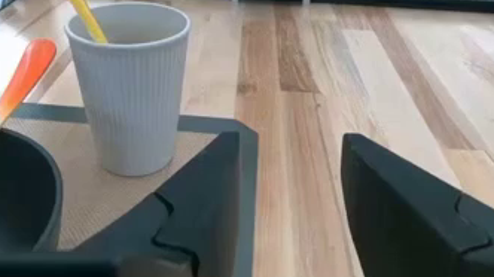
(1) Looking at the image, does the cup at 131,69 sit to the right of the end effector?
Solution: No
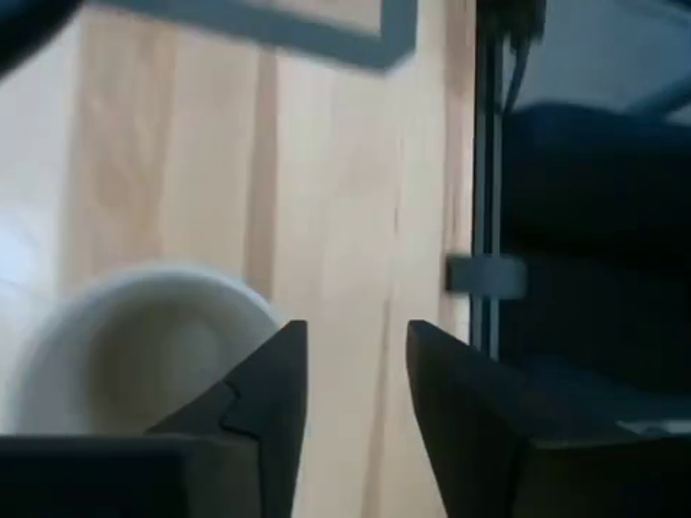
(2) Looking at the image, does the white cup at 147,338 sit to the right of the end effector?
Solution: No
